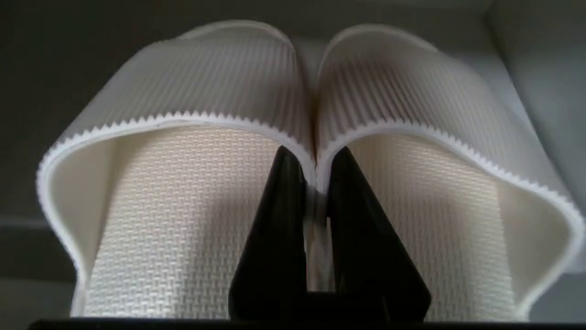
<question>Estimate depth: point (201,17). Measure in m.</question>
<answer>0.286 m</answer>
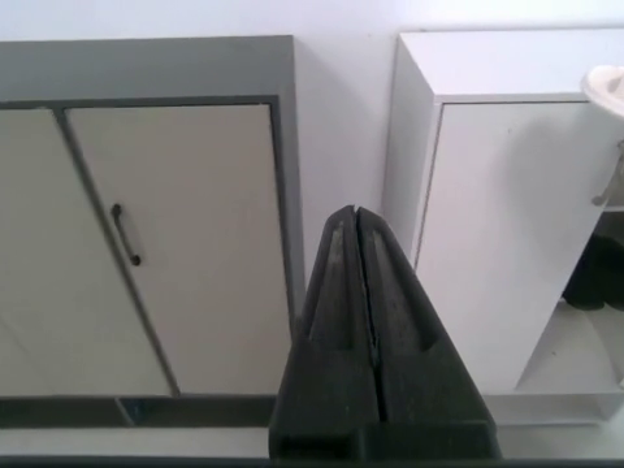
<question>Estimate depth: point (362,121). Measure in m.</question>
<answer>0.880 m</answer>
